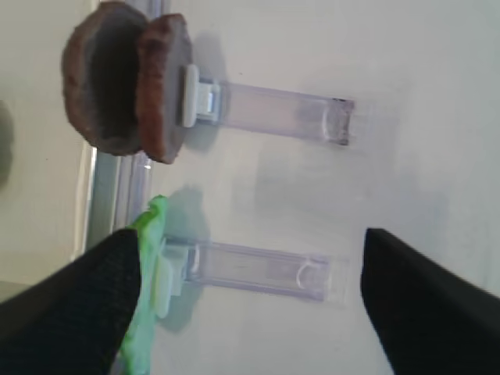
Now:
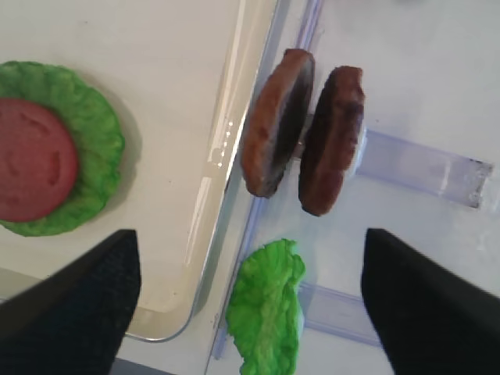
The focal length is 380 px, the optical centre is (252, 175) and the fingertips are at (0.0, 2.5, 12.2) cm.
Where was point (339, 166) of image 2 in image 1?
[151, 103]
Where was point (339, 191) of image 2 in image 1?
[161, 129]
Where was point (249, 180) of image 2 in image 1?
[79, 133]
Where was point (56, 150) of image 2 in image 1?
out of view
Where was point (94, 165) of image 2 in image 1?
out of view
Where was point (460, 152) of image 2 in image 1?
[322, 93]
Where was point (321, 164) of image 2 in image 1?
[138, 106]
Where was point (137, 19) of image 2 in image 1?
out of view
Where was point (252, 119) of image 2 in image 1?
[63, 70]
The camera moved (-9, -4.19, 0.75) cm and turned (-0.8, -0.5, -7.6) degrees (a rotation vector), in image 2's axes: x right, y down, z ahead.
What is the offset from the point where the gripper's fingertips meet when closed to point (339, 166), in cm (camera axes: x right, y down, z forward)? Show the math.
In image 1: (151, 103)
Lens distortion: small
Without the rotation = (151, 103) rotated by (0.8, 0.5, 7.6) degrees = (165, 85)
Shift in x = 165 − 339 = -174 px
Pixels from centre = 165 − 252 = -87 px
Depth = (focal length × move right − pixels from centre × move ahead) ÷ shift = (380 × (-9) − (-87) × 0.75) ÷ (-174) = (-3420 − (-65.25)) ÷ (-174) = -3354.75 ÷ (-174) = 19.3 cm
Right of the camera = (x − centre x) × depth ÷ focal length = (339 − 252) × 19.3 ÷ 380 = 4.4 cm
Down from the camera = (y − centre y) × depth ÷ focal length = (166 − 175) × 19.3 ÷ 380 = -0.5 cm
From the fingertips = (right, down, depth) − fingertips = (4.4, -0.5, 19.3) − (0.0, 2.5, 12.2) = (4.4, -3.0, 7.1) cm
If I closed now, would that point be between the fingertips? no
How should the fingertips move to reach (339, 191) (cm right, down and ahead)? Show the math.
In image 1: (161, 129)
Lens distortion: small
Without the rotation = (161, 129) rotated by (0.8, 0.5, 7.6) degrees = (172, 112)
Shift in x = 172 − 339 = -167 px
Pixels from centre = 172 − 252 = -80 px
Depth = (focal length × move right − pixels from centre × move ahead) ÷ shift = (380 × (-9) − (-80) × 0.75) ÷ (-167) = (-3420 − (-60)) ÷ (-167) = -3360 ÷ (-167) = 20.1 cm
Right of the camera = (x − centre x) × depth ÷ focal length = (339 − 252) × 20.1 ÷ 380 = 4.6 cm
Down from the camera = (y − centre y) × depth ÷ focal length = (191 − 175) × 20.1 ÷ 380 = 0.8 cm
From the fingertips = (right, down, depth) − fingertips = (4.6, 0.8, 20.1) − (0.0, 2.5, 12.2) = (4.6, -1.7, 7.9) cm
If I closed now, would that point be between the fingertips? no
